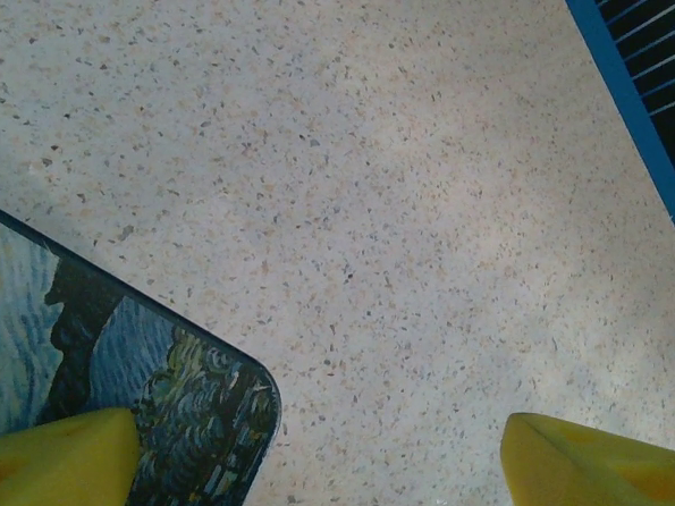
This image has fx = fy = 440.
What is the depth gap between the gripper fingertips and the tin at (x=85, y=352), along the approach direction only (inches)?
0.3 in.
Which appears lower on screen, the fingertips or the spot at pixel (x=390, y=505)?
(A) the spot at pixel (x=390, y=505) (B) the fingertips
(A) the spot at pixel (x=390, y=505)
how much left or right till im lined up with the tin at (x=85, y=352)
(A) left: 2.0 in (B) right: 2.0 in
(A) left: 2.0 in
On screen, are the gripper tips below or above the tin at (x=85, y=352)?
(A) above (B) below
(B) below
